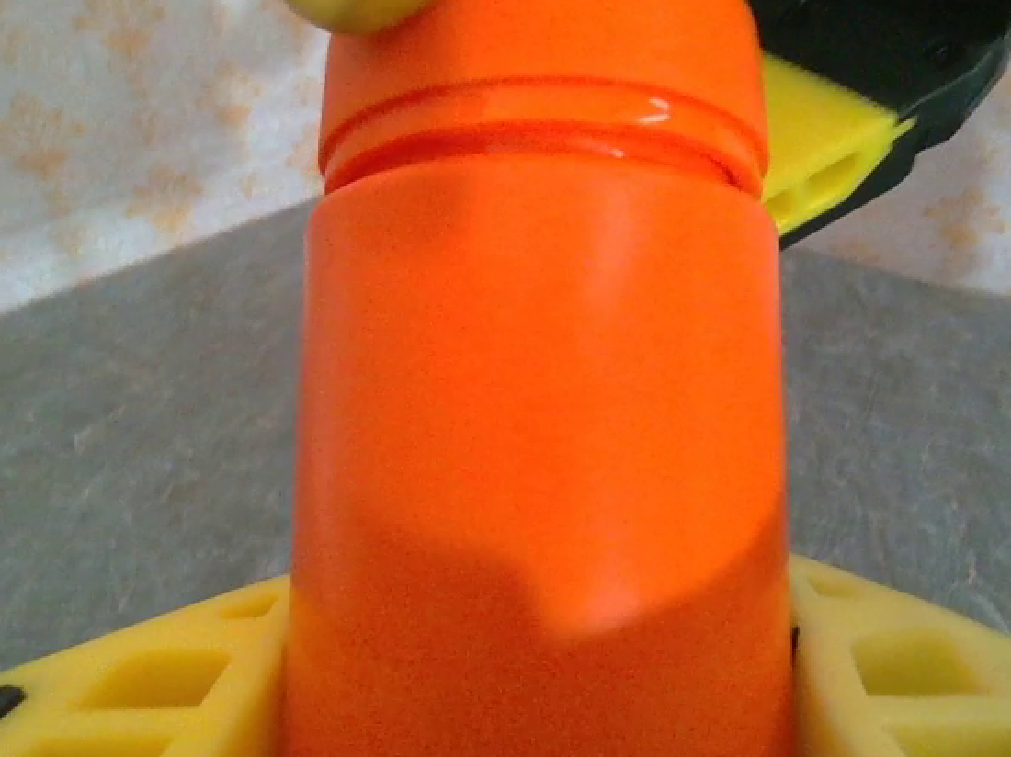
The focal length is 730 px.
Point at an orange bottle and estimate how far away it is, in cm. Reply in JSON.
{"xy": [539, 561], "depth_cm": 5.6}
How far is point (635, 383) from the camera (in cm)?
5.8
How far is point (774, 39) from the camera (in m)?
0.13
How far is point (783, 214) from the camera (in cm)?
12.5
